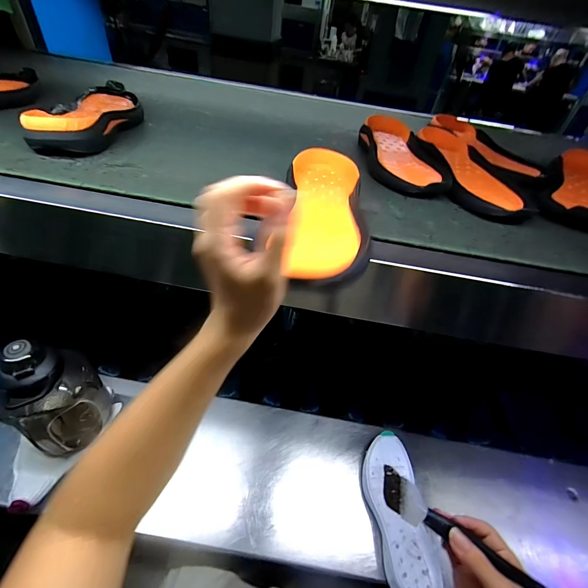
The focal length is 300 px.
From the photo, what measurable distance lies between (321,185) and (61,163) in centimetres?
35.9

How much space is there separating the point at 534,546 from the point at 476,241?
1.747ft

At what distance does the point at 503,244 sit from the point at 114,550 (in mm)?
498

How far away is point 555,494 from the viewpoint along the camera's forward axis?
559 mm

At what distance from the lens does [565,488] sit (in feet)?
1.86

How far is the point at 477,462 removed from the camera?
22.87 inches

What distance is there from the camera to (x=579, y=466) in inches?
24.20

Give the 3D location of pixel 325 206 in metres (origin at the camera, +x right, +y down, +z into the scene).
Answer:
(0.037, -0.102, 0.353)

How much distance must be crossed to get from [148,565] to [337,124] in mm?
1123

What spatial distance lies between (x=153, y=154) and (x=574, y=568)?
3.113ft

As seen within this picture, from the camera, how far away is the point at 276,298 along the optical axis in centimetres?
21.4

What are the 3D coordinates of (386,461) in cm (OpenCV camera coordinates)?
(17.3, 31.2, 56.0)

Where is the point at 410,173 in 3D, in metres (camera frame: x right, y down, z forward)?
(0.189, -0.196, 0.490)

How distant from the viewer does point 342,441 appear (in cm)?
59.4

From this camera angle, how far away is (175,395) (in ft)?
0.70

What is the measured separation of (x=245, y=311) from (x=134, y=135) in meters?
0.49

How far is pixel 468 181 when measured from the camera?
0.49 meters

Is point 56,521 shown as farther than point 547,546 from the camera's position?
No

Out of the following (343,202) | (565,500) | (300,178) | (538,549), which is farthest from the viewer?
(565,500)

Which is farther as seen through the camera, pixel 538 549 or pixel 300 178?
pixel 538 549

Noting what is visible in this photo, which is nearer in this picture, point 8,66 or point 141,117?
point 141,117

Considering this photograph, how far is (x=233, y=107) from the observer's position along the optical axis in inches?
28.57

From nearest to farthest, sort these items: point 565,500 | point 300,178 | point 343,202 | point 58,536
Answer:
point 58,536 < point 343,202 < point 300,178 < point 565,500
